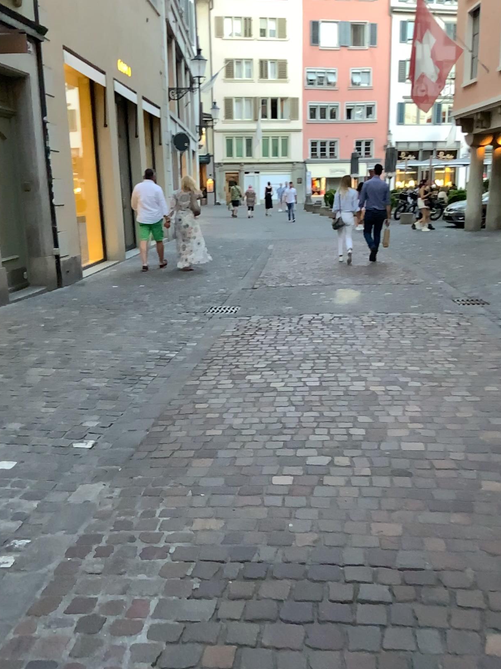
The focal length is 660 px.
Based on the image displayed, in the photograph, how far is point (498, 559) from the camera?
7.58 feet

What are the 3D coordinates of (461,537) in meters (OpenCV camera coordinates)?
(0.79, 0.76, 2.46)

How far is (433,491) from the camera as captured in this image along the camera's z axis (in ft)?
9.34

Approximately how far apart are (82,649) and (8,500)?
3.82 feet

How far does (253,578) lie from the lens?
88.3 inches

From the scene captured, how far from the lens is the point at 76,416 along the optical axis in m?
3.99

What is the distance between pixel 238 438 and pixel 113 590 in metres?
1.44

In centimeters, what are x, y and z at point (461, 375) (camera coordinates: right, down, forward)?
(145, 29, 454)

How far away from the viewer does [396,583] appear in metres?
2.17

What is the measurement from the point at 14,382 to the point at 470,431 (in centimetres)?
302

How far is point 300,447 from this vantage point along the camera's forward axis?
134 inches

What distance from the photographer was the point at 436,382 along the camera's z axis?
4412mm

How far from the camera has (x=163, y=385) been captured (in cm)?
457

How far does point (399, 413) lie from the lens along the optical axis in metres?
3.84

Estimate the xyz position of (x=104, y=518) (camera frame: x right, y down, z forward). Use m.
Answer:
(-0.60, 0.76, 2.73)

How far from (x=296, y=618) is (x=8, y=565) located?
3.61 feet

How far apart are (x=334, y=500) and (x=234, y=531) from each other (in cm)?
48
